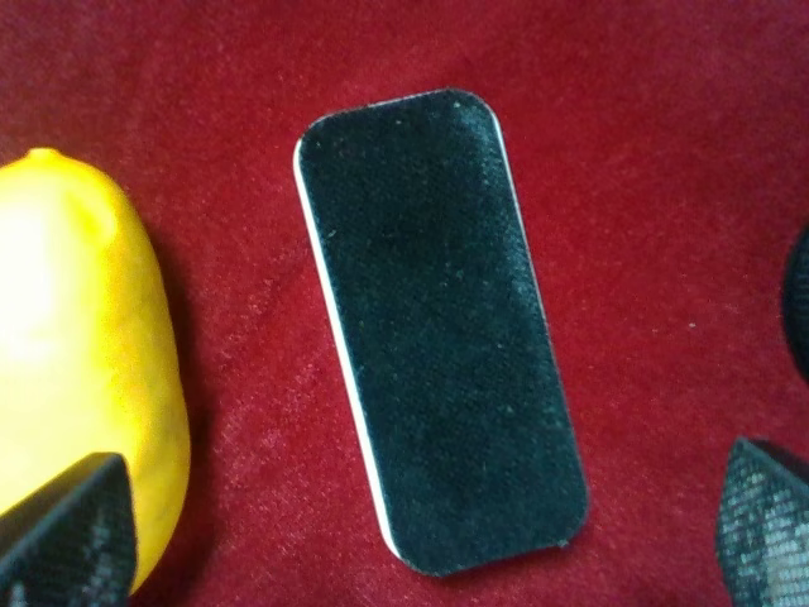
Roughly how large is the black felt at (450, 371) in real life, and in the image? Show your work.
True span ~ 12.4 cm
Edges: (385, 103), (497, 559)
Apparent span = sqrt((497 - 385)**2 + (559 - 103)**2) = 470 px
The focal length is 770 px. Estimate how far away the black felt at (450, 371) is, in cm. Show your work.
Depth = focal length * true span / apparent span = 770 * 12.4 / 470 = 20.3 cm
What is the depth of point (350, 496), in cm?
23.3
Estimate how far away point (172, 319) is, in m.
0.227
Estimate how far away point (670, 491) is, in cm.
24.2
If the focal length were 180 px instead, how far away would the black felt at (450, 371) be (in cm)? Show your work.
Depth = focal length * true span / apparent span = 180 * 12.4 / 470 = 4.7 cm
